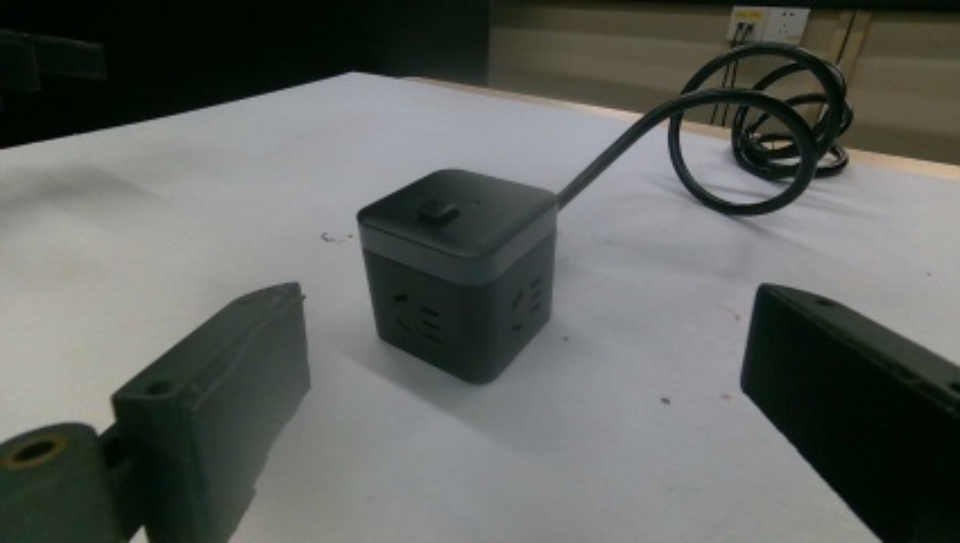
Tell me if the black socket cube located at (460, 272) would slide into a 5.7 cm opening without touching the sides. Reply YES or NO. NO
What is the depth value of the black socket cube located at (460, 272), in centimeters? 15.7 cm.
